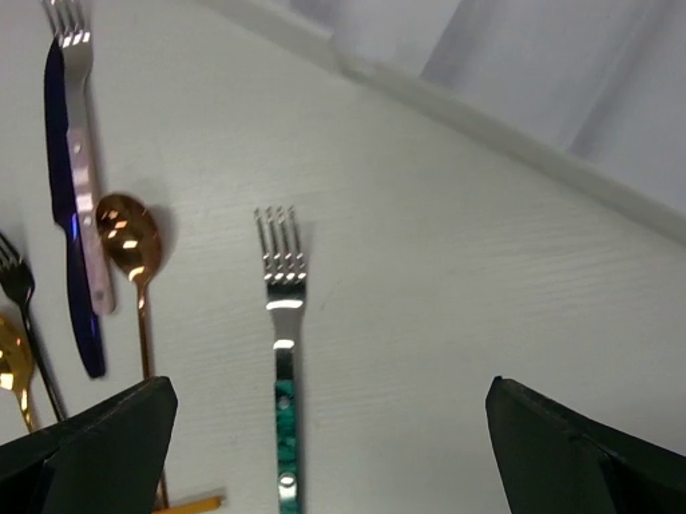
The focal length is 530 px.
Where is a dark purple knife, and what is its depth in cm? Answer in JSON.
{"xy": [86, 324], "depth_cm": 33.0}
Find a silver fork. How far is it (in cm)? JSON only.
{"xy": [285, 272], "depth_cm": 30.7}
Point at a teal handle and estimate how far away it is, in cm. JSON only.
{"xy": [285, 388], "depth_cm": 30.4}
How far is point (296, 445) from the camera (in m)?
0.307
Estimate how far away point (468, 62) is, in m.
0.281
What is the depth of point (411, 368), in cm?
29.6
